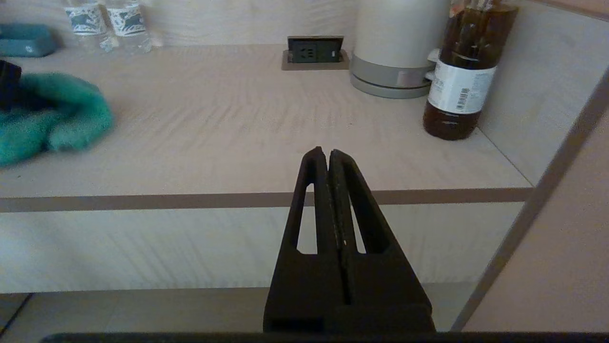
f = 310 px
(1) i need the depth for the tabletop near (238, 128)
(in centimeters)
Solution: 40.7 cm
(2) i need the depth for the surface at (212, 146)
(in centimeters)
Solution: 37.3 cm
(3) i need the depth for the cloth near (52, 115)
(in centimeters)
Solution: 37.1 cm
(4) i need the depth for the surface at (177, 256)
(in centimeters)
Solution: 34.8 cm
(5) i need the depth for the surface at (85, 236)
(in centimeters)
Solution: 32.4 cm
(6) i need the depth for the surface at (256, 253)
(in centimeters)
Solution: 34.9 cm
